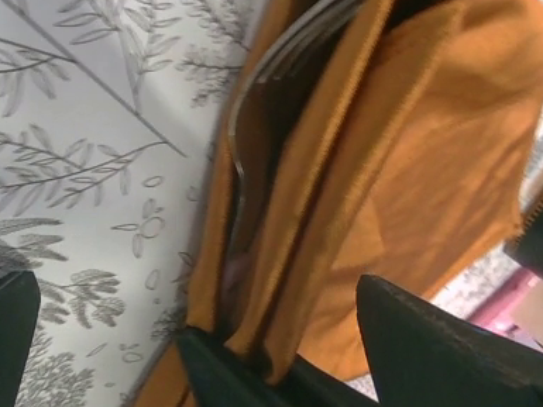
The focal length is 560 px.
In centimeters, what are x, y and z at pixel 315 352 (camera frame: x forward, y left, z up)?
(31.5, -2.4, -8.4)

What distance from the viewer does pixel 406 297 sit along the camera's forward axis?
12.4 cm

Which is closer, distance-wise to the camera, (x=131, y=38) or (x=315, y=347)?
(x=131, y=38)

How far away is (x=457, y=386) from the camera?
95 millimetres

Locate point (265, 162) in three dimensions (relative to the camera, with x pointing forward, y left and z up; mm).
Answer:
(171, 2, 12)

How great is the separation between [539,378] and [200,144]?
0.350 ft

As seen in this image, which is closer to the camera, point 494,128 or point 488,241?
point 494,128

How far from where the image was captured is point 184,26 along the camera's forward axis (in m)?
0.13

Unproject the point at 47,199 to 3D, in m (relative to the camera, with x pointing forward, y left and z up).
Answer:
(0.133, 0.056, 0.001)

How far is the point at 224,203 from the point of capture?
0.17 meters

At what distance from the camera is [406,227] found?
311 mm

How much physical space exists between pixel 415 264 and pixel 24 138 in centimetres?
28.2

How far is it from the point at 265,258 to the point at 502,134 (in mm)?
205

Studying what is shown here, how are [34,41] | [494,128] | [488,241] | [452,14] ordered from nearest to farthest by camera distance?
[34,41] < [452,14] < [494,128] < [488,241]

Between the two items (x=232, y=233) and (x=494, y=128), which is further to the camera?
(x=494, y=128)

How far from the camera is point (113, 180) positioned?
145 mm

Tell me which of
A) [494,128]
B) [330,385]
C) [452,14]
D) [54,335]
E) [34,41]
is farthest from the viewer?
[494,128]

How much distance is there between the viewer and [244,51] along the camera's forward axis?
152 mm

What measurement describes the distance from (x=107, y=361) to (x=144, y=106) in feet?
0.33

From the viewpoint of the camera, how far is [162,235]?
6.79 inches

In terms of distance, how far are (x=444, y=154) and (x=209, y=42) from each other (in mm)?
177

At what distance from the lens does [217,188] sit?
17.0 cm

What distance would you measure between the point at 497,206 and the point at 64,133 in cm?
33.5
